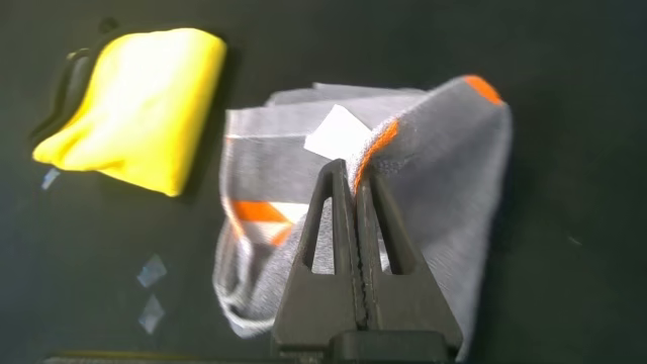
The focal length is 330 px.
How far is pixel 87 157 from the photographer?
0.936 ft

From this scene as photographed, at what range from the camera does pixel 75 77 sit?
311 mm

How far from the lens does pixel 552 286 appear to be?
0.19 meters

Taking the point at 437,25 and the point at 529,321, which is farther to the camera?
the point at 437,25

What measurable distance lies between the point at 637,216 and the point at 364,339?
0.703ft

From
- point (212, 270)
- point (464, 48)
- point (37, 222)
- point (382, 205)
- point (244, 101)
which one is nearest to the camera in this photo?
point (382, 205)

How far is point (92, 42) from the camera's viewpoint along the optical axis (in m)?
0.42

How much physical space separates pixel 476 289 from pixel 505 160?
0.09m

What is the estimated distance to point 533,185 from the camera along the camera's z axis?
210 mm

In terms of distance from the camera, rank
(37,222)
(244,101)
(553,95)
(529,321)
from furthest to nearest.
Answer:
1. (37,222)
2. (244,101)
3. (553,95)
4. (529,321)

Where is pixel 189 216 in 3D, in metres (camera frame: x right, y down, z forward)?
(-0.120, 0.029, 0.300)

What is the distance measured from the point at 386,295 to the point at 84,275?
0.36m

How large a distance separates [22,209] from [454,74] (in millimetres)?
489

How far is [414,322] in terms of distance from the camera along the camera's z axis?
0.07 metres

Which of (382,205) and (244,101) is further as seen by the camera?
(244,101)

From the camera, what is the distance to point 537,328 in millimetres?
191

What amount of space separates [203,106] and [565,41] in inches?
11.28

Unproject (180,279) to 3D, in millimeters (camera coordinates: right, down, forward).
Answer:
(-124, 82, 287)

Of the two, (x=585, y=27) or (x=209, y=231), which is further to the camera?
(x=209, y=231)

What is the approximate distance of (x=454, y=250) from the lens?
18.3 centimetres

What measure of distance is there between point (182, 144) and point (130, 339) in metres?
0.18

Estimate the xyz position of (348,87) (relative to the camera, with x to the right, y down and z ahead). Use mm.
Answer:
(22, -80, 267)

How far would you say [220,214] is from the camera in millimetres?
289
